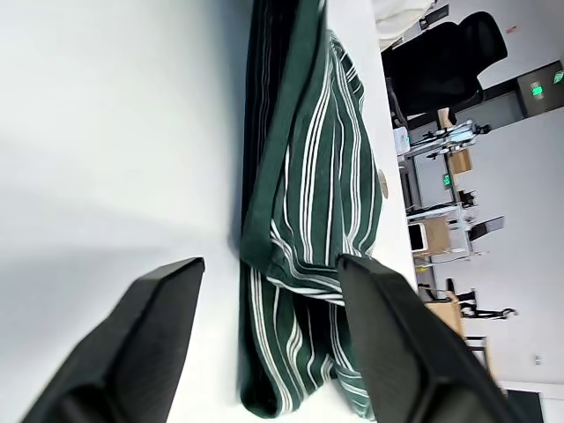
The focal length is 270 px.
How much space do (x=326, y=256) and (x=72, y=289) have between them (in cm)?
13.8

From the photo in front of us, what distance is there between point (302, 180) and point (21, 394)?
0.503ft

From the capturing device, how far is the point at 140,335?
0.195 feet

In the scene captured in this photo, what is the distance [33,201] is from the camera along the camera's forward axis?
8.8 centimetres

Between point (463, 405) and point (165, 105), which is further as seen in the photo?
point (165, 105)

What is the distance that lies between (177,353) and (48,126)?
0.302ft

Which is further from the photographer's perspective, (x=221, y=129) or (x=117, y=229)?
(x=221, y=129)

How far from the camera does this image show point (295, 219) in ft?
0.54

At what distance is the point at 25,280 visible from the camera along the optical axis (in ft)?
0.27

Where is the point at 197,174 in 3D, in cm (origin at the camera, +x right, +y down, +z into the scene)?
(-4.4, -3.0, 14.2)

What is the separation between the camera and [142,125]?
123mm

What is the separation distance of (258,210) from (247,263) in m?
0.03

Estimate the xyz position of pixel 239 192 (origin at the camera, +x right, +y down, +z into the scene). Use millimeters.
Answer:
(-25, -23, 163)

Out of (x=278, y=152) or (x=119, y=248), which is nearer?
(x=119, y=248)

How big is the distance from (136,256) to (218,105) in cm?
10.4

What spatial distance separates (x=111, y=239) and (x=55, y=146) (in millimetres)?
38

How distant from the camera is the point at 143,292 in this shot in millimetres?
69

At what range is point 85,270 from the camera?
3.80 inches

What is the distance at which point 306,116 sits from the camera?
16.1 centimetres

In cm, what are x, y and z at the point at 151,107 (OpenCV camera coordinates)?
(-6.1, -5.9, 12.8)

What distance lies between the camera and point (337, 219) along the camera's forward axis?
0.655 ft

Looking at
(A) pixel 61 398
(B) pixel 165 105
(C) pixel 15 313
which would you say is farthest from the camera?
(B) pixel 165 105

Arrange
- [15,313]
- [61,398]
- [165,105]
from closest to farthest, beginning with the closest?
1. [61,398]
2. [15,313]
3. [165,105]
